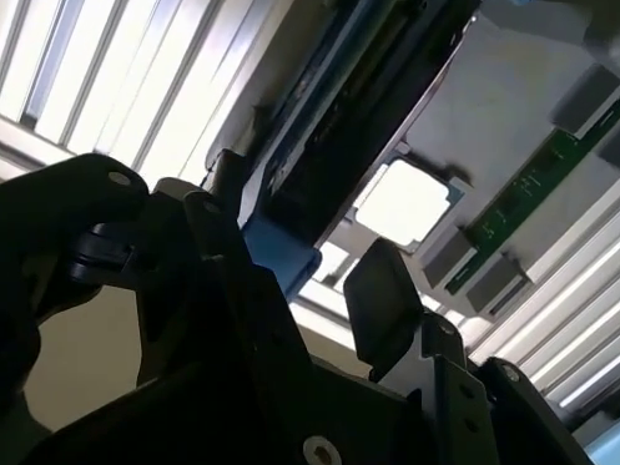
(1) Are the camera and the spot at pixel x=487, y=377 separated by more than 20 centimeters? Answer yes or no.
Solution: no
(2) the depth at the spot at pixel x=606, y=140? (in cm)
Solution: 26.5
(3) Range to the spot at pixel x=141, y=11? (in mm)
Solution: 245
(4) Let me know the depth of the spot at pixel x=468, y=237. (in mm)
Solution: 292
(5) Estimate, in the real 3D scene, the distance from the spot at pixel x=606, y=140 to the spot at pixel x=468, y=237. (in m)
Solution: 0.086
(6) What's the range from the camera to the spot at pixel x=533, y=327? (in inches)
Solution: 13.7
